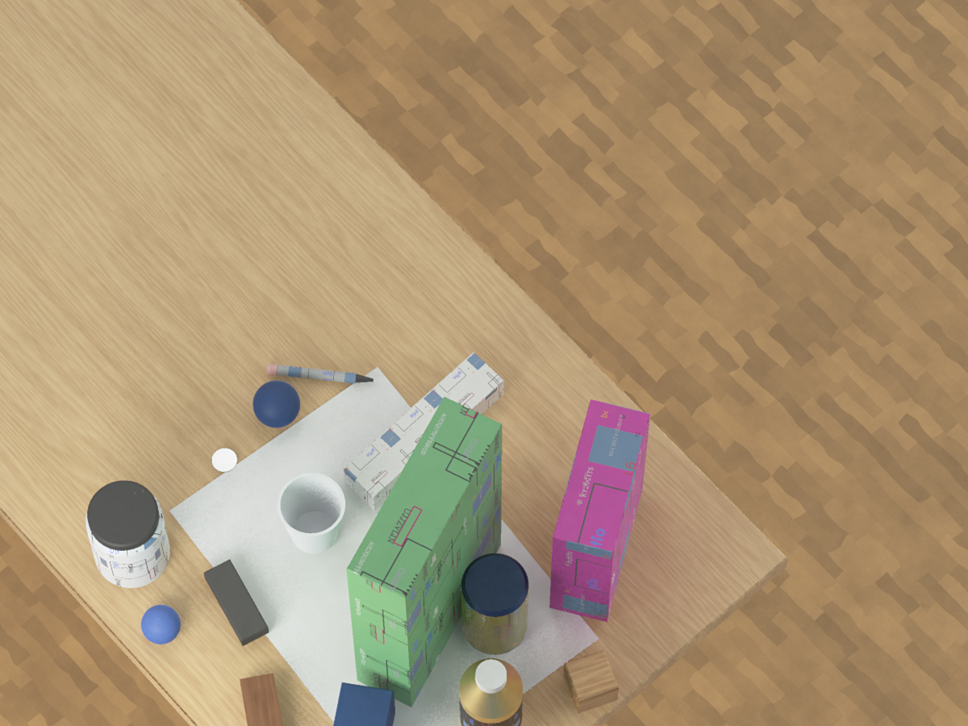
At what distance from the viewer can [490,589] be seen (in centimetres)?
369.0

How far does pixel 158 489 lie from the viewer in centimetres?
386.5

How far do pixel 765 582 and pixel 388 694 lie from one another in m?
0.416

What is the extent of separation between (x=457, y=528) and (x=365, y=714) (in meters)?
0.242

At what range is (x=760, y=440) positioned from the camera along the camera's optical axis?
4.549 meters

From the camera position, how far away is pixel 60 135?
402.5cm

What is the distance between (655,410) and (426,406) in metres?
0.754

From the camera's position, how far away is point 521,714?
372.3 cm

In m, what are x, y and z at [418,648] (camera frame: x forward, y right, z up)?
(3.656, -0.063, -0.275)

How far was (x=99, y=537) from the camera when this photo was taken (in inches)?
146.43

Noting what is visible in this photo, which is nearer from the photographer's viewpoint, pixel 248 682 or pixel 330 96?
pixel 248 682

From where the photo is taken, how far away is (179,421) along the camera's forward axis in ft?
12.778

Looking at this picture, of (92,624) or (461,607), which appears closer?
(461,607)

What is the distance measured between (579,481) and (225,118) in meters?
0.649

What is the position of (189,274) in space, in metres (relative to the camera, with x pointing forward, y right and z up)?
(3.961, -0.308, 0.092)

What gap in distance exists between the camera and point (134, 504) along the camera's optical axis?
3.732 metres

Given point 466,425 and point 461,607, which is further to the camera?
point 461,607
